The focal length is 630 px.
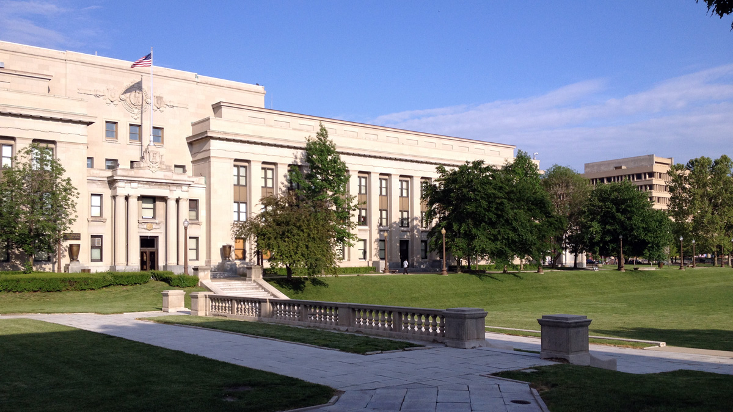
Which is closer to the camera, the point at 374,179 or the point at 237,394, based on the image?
the point at 237,394

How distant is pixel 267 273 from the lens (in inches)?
2370

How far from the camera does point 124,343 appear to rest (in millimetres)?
18656

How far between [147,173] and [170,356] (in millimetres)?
43974

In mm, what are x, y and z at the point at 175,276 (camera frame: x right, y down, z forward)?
(-14417, 5288, 47219)

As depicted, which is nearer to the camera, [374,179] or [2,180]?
[2,180]

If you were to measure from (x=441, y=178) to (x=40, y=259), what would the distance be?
41810 millimetres

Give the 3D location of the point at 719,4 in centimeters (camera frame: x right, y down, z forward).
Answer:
(649, -370, 1152)

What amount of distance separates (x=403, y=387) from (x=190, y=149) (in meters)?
58.3

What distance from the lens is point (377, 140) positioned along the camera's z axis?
256ft

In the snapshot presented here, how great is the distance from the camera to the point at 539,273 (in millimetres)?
73188

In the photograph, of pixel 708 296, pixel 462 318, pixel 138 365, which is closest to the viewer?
pixel 138 365

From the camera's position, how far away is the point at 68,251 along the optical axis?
5347 centimetres

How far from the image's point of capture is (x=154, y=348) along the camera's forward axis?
1738cm

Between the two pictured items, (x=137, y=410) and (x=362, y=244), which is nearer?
(x=137, y=410)

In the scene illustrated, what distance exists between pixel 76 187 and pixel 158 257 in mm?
9735

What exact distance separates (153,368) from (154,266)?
4711cm

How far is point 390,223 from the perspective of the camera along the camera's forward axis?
256 ft

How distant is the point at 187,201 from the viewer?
59.6 meters

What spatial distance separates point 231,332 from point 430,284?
3934cm

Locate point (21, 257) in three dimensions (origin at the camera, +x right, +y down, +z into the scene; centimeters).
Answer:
(-2790, 415, 5075)

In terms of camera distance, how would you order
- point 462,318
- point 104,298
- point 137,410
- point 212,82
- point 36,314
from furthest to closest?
point 212,82
point 104,298
point 36,314
point 462,318
point 137,410

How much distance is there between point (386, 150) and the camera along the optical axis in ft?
254
